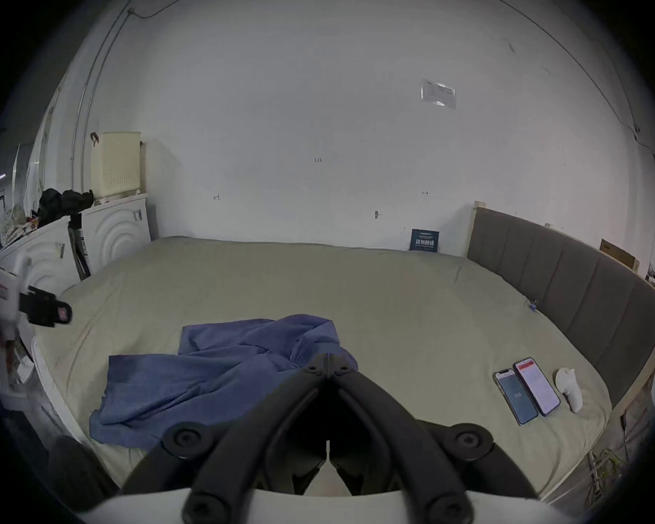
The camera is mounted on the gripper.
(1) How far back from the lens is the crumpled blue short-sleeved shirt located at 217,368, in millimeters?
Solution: Approximately 280 mm
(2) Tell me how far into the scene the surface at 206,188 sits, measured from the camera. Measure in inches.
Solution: Approximately 43.4 in
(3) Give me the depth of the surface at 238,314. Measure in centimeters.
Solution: Approximately 48.7 cm
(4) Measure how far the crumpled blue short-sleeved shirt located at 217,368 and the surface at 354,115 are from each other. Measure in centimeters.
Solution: Approximately 119.3 cm
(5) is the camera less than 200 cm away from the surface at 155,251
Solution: Yes
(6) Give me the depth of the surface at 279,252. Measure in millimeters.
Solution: Approximately 981 mm
